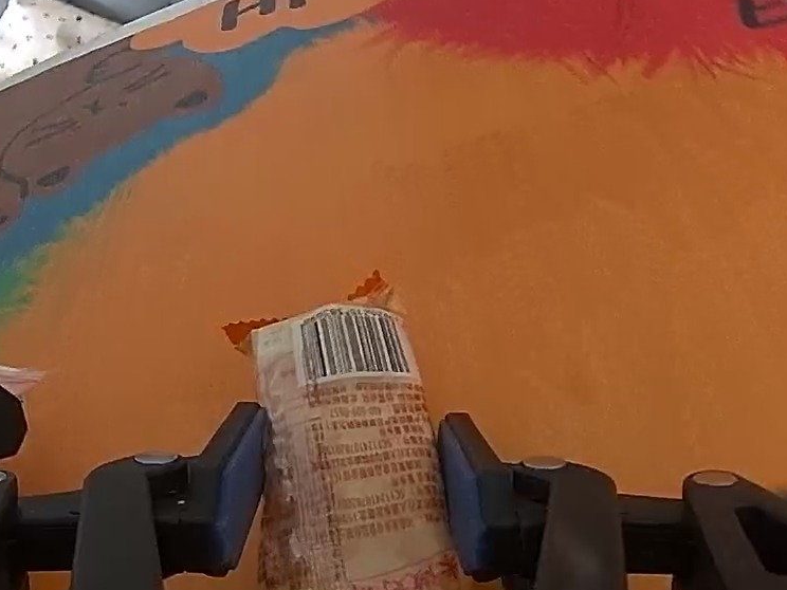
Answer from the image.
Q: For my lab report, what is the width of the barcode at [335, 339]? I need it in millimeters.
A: The barcode at [335, 339]: about 20 mm.
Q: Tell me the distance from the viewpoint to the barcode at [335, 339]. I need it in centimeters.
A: About 14.6 cm.
